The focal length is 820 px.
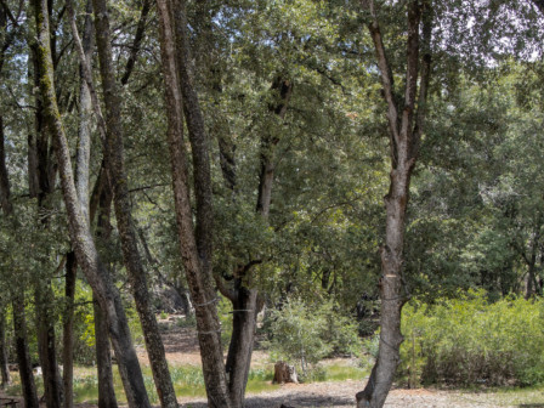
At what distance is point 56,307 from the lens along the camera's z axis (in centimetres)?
1569

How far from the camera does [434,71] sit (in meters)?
12.1

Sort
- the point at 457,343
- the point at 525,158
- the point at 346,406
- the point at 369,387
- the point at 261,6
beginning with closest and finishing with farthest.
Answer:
the point at 369,387
the point at 261,6
the point at 346,406
the point at 457,343
the point at 525,158

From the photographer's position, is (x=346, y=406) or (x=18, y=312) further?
(x=346, y=406)

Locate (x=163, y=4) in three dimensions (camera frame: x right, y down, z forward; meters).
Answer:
(-1.36, -2.49, 10.34)

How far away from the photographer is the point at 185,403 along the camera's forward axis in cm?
2331

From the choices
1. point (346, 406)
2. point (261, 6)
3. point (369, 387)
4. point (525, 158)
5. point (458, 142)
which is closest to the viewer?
point (369, 387)

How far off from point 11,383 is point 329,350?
12.2 metres

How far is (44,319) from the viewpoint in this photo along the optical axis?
16.9 m

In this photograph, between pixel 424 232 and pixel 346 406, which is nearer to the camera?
pixel 424 232

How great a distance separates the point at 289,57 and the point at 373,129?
174 inches

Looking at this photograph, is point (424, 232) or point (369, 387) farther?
point (424, 232)

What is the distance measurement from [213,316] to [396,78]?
248 inches

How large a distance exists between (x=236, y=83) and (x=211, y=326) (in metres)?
7.80

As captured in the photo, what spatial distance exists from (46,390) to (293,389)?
36.7 feet

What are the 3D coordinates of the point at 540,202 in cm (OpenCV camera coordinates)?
(1202, -5, 3771)

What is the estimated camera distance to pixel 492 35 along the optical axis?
39.9ft

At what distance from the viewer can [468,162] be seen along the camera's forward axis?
13.6m

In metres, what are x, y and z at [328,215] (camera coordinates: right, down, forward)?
(1.24, 0.26, 18.37)

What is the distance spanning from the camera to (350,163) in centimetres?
1983

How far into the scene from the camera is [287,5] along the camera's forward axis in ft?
53.8

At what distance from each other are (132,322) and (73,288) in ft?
52.1

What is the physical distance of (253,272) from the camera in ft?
54.9
